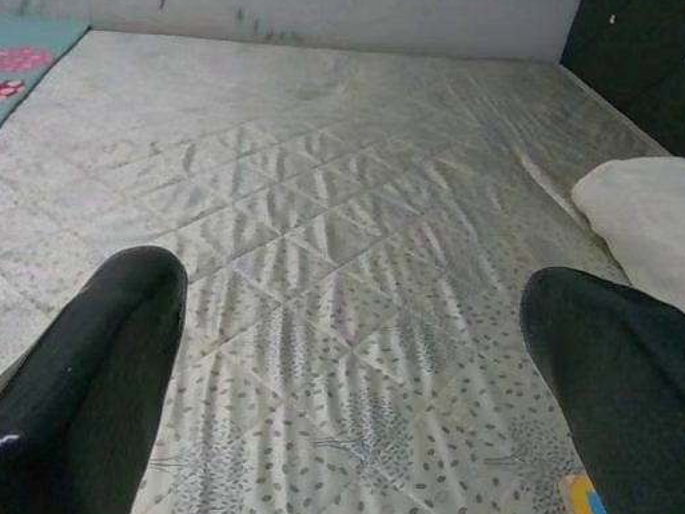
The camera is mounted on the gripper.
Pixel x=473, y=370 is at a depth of 57.5cm.
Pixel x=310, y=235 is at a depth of 71.9cm.
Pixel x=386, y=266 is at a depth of 69.2cm.
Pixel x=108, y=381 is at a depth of 6.8cm.
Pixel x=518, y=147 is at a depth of 101.3cm.
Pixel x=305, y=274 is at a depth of 65.8cm.
